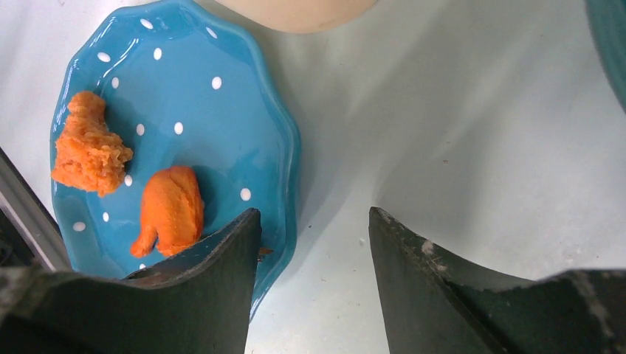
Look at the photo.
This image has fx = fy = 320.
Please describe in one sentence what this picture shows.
Two dark gripper fingers are positioned above a pale surface, beside a blue plate with white dots that holds orange, food-like pieces.
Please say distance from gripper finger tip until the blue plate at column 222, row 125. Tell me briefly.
approx 7.6 centimetres
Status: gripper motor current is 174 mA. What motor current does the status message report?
174 mA
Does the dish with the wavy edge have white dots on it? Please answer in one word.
Yes
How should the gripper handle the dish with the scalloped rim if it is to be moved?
It should be gripped firmly by the rim and kept level so that its contents do not slide off.
